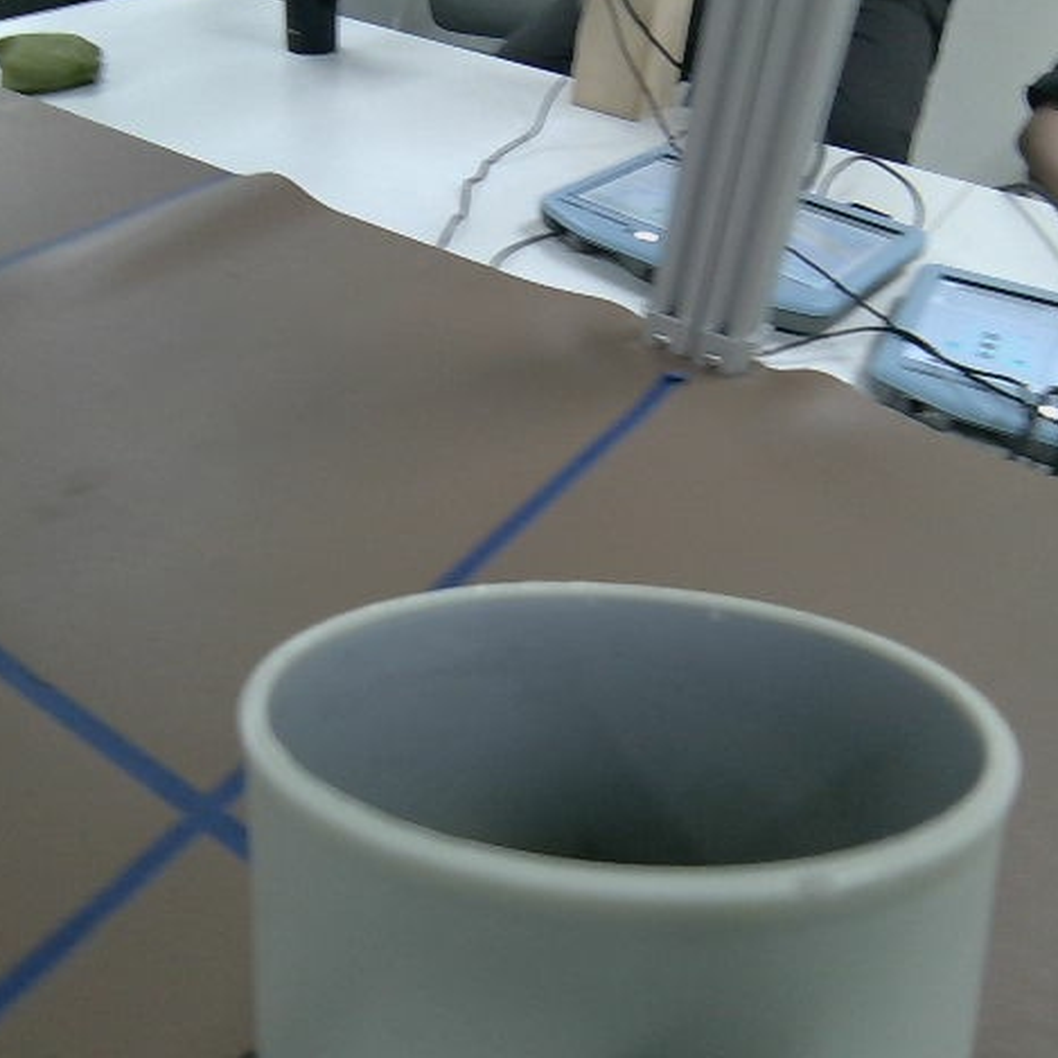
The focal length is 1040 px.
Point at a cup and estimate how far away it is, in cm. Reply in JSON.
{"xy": [567, 820], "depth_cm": 15.4}
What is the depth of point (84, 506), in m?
0.478
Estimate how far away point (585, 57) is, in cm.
121.9
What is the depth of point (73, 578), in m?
0.441
